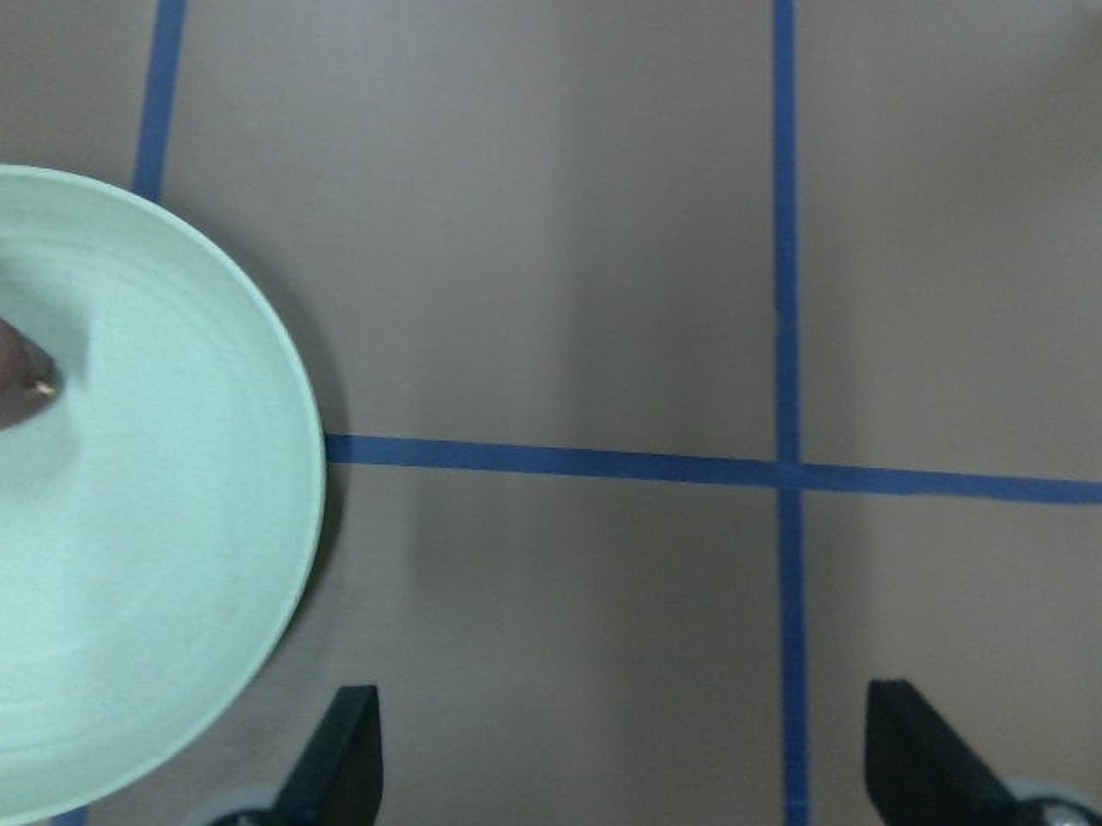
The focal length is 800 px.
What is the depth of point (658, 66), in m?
0.324
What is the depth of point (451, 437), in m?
0.287
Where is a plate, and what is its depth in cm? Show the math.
Pixel: (162, 491)
Endpoints: (161, 210), (161, 763)
Size in pixels = 763 - 210 = 553 px
Actual size ≈ 16.9 cm
Distance = focal length · actual size / size in pixels = 800 · 16.9 / 553 = 24.4 cm
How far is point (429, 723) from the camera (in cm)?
27.1
